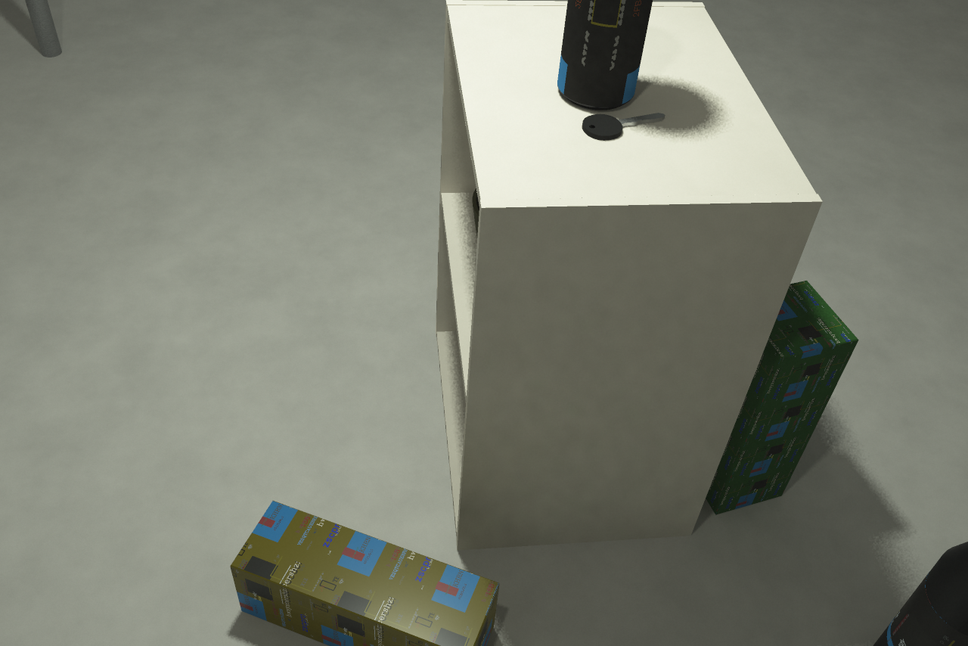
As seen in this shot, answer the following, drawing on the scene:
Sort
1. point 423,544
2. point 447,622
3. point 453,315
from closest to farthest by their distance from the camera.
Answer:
point 447,622
point 423,544
point 453,315

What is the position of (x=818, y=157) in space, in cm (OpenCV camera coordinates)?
(45.7, -22.6, 125.2)

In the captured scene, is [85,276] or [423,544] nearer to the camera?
[423,544]

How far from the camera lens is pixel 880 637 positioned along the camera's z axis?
2.379 feet

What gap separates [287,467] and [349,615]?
0.20m

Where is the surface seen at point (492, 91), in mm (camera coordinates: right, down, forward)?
(6, -157, 622)

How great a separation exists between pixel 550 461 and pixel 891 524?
34.9 centimetres

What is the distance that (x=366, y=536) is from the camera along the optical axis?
0.71 metres

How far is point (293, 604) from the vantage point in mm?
690

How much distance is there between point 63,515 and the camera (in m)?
0.79

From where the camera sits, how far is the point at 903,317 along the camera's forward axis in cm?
103.0

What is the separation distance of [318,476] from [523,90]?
40.3 centimetres

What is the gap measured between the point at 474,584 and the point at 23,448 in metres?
0.44

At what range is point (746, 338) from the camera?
0.63 metres

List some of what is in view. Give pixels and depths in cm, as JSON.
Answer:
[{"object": "key", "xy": [613, 125], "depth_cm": 59.3}]

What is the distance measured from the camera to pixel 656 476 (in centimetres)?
73.8

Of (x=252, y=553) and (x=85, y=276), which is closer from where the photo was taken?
(x=252, y=553)

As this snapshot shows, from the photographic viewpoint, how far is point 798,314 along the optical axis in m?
0.72
